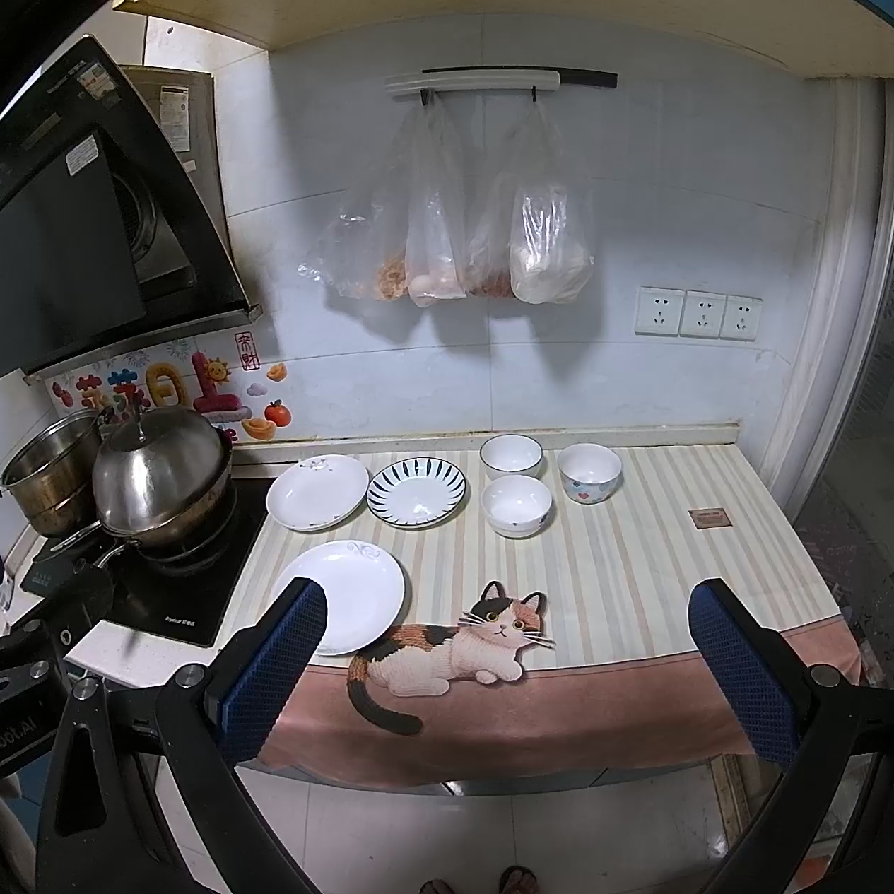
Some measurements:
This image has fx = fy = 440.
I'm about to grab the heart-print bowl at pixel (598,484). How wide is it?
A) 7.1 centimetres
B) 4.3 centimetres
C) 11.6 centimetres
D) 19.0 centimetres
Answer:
C)
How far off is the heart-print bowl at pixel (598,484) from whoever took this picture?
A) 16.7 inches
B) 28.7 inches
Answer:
B)
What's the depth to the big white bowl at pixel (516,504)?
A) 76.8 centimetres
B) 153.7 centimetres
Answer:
A)
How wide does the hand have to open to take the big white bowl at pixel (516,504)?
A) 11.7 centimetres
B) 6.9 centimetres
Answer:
A)
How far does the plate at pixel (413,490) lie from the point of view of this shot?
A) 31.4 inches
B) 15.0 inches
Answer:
A)
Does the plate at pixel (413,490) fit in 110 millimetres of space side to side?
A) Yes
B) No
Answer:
B)
